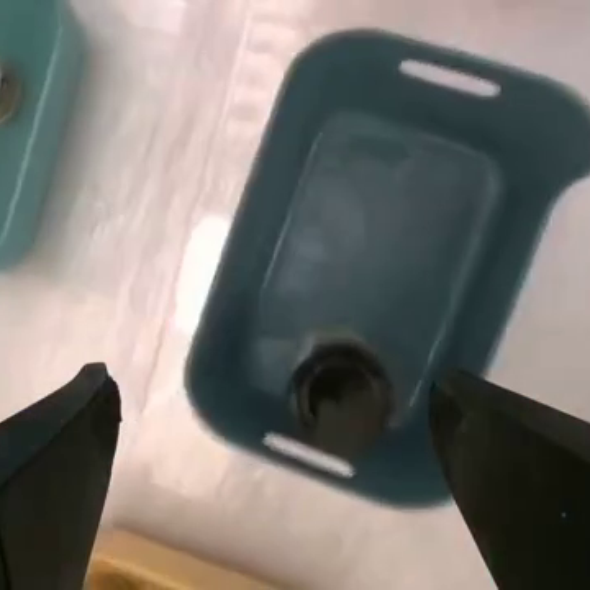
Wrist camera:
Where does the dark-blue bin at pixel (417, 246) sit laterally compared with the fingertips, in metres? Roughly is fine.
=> 0.10 to the right
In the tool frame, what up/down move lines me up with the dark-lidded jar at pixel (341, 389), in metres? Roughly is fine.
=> 0.05 down
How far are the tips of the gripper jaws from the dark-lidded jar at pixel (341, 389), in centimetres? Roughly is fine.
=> 12
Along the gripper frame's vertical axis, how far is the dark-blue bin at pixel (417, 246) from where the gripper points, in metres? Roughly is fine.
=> 0.02 down
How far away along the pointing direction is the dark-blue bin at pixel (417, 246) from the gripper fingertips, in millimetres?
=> 206
